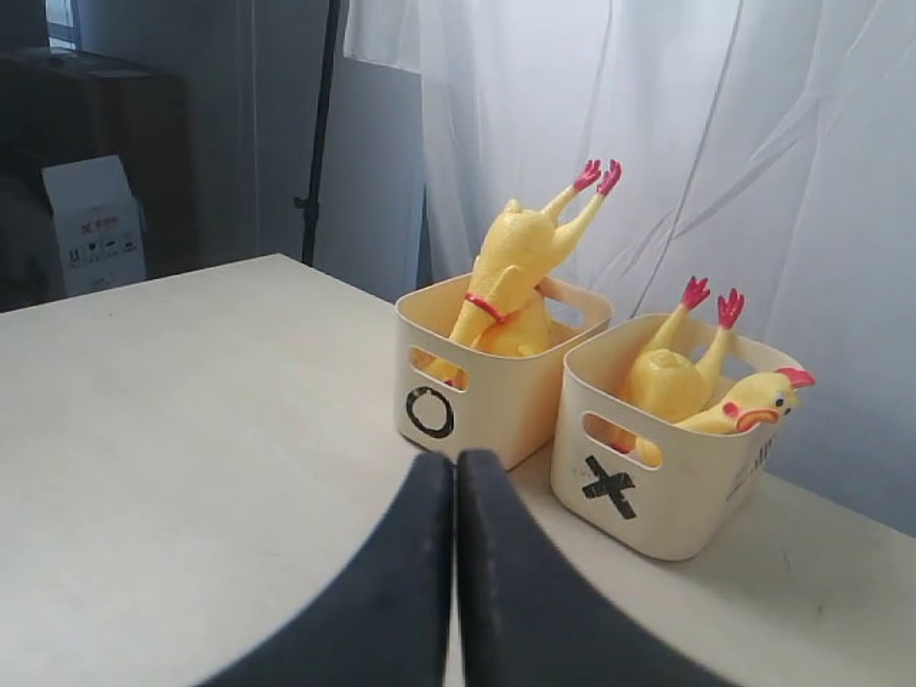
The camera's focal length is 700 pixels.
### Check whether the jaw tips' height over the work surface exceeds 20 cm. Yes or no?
yes

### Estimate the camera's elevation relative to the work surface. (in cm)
43.0 cm

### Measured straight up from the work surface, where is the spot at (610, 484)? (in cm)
5.4 cm

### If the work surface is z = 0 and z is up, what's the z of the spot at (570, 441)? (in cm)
7.5 cm

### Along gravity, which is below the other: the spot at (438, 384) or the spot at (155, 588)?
the spot at (155, 588)

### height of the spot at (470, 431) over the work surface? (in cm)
5.7 cm

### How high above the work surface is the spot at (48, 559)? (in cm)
0.0 cm

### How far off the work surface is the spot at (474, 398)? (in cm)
9.4 cm

